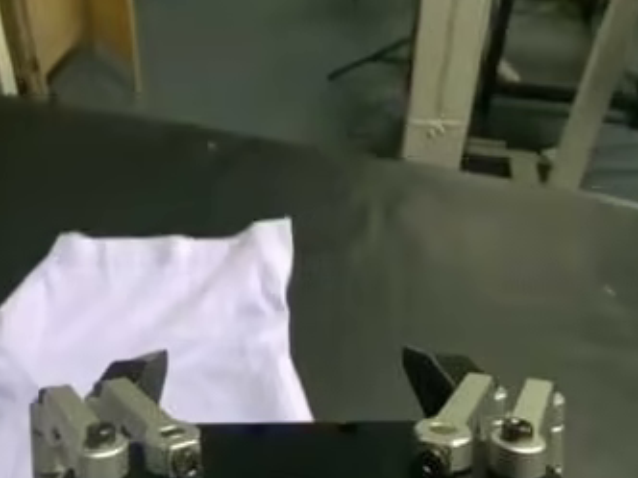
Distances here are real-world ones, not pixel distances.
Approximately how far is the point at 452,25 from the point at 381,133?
39.71 inches

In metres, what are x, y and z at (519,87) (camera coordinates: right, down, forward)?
(0.701, -0.537, 2.286)

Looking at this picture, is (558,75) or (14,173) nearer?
(14,173)

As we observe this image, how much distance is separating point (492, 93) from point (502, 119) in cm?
10.4

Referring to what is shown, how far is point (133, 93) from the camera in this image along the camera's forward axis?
2230 mm

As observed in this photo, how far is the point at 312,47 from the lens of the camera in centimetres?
263.1

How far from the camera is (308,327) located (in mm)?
352

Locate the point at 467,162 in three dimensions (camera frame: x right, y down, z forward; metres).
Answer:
(0.446, -0.235, 1.967)

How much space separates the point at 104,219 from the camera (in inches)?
16.27

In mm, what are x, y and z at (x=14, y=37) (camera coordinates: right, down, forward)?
(-982, -650, 1927)

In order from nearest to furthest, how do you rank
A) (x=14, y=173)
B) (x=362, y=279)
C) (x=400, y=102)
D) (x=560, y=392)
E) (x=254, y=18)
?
(x=560, y=392) → (x=362, y=279) → (x=14, y=173) → (x=400, y=102) → (x=254, y=18)

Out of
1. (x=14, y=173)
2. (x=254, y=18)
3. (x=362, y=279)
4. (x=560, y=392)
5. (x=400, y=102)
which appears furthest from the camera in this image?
(x=254, y=18)

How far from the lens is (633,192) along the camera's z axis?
192.8cm

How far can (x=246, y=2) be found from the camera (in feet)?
9.837

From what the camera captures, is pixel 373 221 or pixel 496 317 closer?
pixel 496 317

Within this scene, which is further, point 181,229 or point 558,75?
point 558,75

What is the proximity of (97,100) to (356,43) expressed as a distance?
1128mm

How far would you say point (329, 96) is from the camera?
7.555 feet

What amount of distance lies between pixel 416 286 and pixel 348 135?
5.728 ft

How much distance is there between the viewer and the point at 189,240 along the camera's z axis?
1.292 ft

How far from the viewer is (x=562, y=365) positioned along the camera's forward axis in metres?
0.344

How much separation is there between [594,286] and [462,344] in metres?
0.099

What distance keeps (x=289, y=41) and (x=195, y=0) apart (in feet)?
2.137
